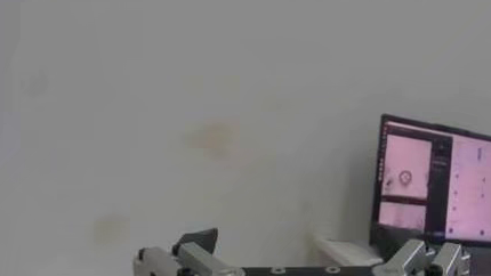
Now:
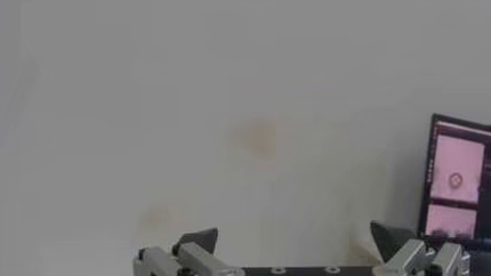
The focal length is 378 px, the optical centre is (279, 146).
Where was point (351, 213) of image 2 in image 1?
[307, 214]
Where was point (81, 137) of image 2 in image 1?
[25, 146]
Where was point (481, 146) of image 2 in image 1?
[428, 144]
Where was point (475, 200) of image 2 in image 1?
[424, 196]
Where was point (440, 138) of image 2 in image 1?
[389, 138]
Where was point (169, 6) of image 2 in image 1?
[116, 10]
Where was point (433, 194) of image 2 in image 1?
[384, 192]
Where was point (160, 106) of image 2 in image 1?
[110, 113]
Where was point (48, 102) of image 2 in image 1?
out of view
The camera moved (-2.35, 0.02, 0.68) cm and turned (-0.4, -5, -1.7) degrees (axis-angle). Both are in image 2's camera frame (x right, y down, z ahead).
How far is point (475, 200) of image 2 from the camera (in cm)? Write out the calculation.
In image 1: (424, 196)
Lens distortion: small
With the camera's turn undone = (424, 196) rotated by (0.4, 5, 1.7) degrees = (461, 200)
Shift in x = 461 - 475 = -14 px
Pixels from centre = 461 - 279 = 182 px
Depth = (focal length × move right - pixels from centre × move ahead) / shift = (378 × (-2.35) - 182 × 0.68) / (-14) = (-888.3 - 123.76) / (-14) = -1012.06 / (-14) = 72.3 cm
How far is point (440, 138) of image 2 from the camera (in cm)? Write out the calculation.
In image 1: (389, 138)
Lens distortion: small
With the camera's turn undone = (389, 138) rotated by (0.4, 5, 1.7) degrees = (426, 139)
Shift in x = 426 - 440 = -14 px
Pixels from centre = 426 - 279 = 147 px
Depth = (focal length × move right - pixels from centre × move ahead) / shift = (378 × (-2.35) - 147 × 0.68) / (-14) = (-888.3 - 99.96) / (-14) = -988.26 / (-14) = 70.6 cm
